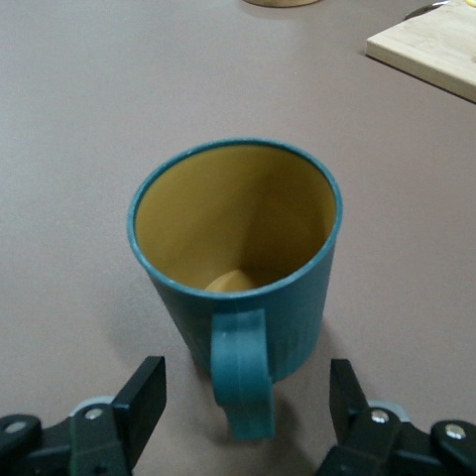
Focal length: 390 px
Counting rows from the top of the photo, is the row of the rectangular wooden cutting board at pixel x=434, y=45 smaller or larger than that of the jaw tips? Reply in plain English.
The row number is smaller for the rectangular wooden cutting board at pixel x=434, y=45.
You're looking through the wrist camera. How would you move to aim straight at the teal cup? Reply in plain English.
The sideways and vertical offset from the gripper's axis to the teal cup is 1.0 cm left and 6.9 cm up.
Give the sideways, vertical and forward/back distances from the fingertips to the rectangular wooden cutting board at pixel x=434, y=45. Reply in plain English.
Your fingertips get to the rectangular wooden cutting board if you move the hand 17.9 cm right, 24.6 cm up and 25.4 cm forward.
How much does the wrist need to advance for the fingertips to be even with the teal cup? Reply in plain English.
Ignoring sideways offset, the teal cup is ahead of the fingertips along the approach axis by 5.0 cm.
